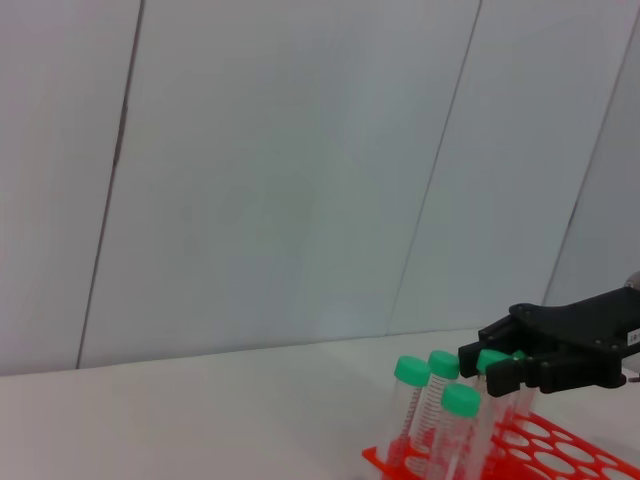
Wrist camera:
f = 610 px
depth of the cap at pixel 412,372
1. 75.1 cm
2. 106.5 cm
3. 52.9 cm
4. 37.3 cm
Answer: 4. 37.3 cm
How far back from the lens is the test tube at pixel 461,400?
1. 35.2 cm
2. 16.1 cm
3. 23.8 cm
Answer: 1. 35.2 cm
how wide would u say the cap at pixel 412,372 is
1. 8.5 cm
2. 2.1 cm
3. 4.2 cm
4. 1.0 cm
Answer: 2. 2.1 cm
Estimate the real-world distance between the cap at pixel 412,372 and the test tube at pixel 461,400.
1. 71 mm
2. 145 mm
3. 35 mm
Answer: 3. 35 mm
